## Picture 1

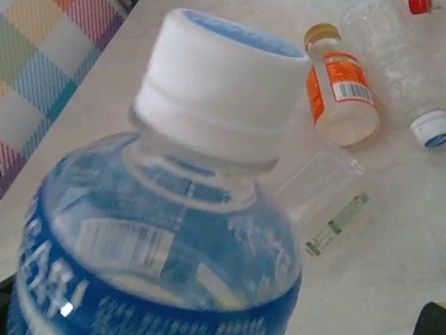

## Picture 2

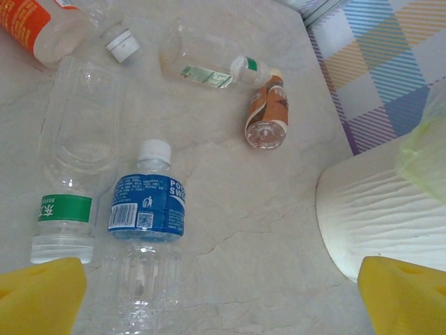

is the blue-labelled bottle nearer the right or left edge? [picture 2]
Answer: Left.
